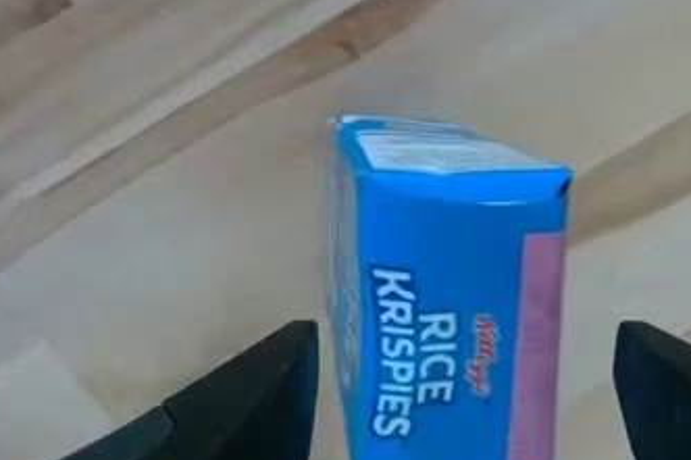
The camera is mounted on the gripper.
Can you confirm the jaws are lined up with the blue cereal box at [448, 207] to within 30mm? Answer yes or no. Yes
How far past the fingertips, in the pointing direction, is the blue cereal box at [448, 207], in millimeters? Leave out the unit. 20
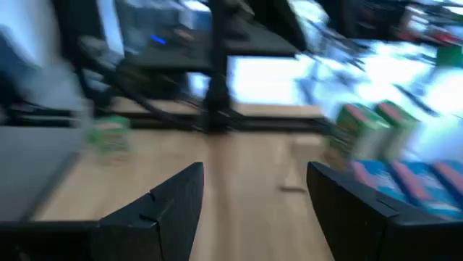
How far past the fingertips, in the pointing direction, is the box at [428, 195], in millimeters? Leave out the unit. 109
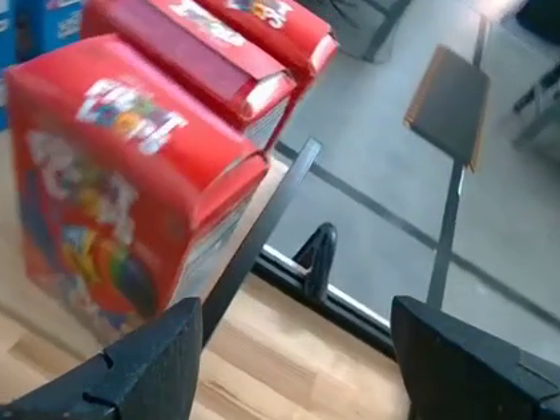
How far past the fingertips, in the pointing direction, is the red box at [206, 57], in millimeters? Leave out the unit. 68
